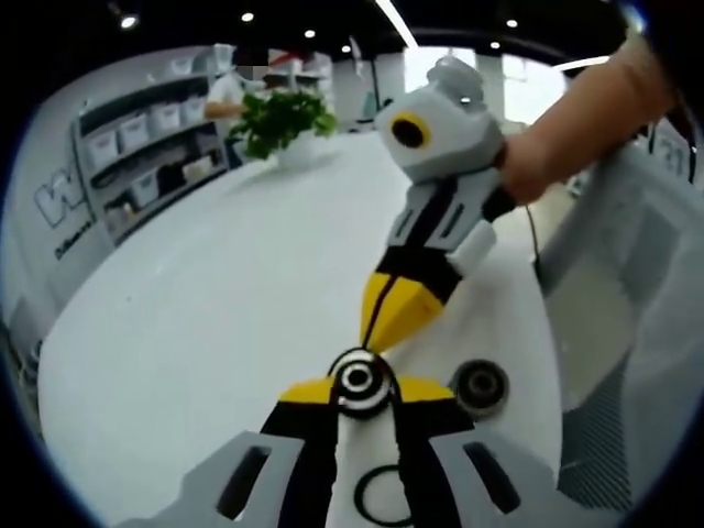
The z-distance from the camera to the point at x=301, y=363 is 17.1cm.
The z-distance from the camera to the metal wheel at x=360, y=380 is 13.0cm.
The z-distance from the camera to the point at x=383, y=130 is 14.0cm.
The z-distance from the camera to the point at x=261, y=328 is 20.3cm.
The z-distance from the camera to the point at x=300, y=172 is 67.6cm.
